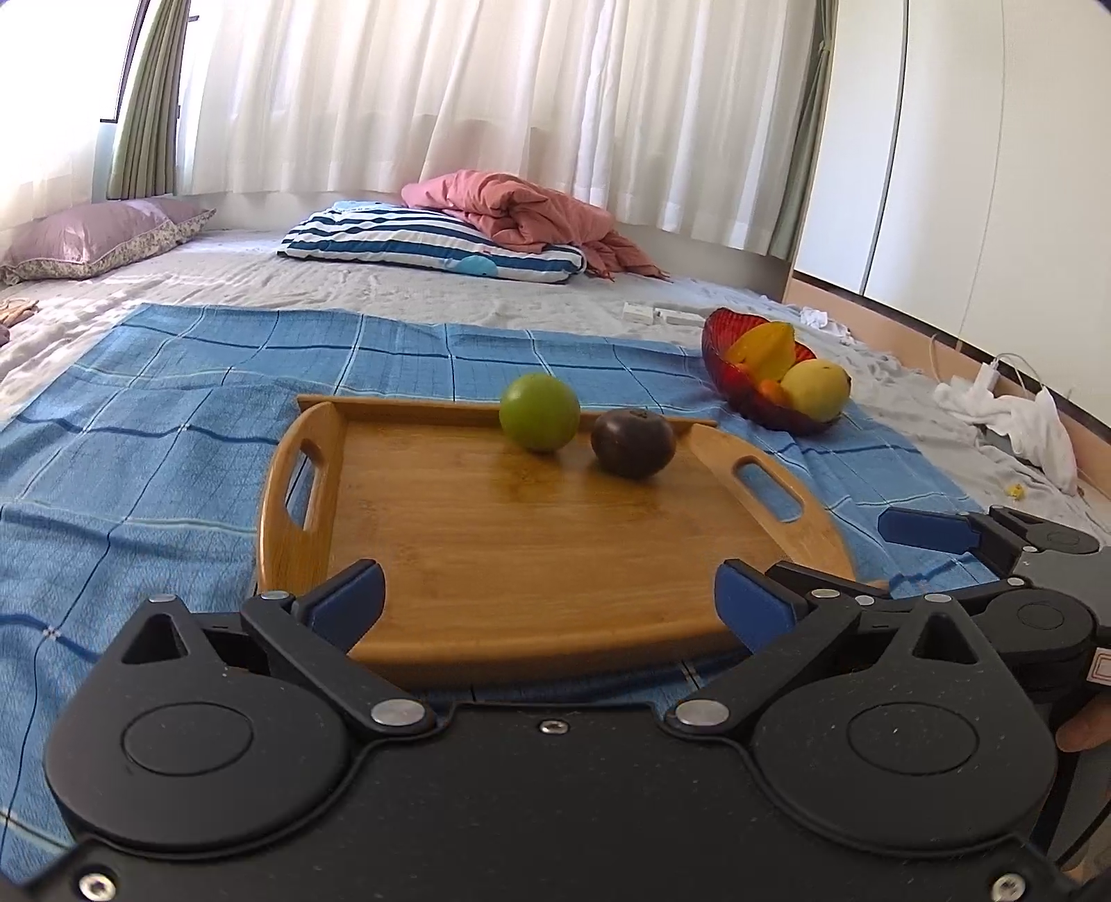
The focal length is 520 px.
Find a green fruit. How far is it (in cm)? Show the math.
Position in the image: (538, 415)
Edges: (502, 394), (576, 431)
Apparent size = √((576 - 502)² + (431 - 394)²) = 83 px
Actual size ≈ 6.0 cm
Distance = focal length × actual size / apparent size = 520 × 6.0 / 83 = 37.6 cm
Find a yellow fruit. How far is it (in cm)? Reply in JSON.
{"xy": [816, 386], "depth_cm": 55.1}
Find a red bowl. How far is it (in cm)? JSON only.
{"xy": [727, 324], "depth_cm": 65.3}
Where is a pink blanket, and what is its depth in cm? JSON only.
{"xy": [519, 214], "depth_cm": 109.5}
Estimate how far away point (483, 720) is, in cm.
6.0
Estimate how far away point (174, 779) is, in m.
0.038
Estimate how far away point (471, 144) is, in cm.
145.6
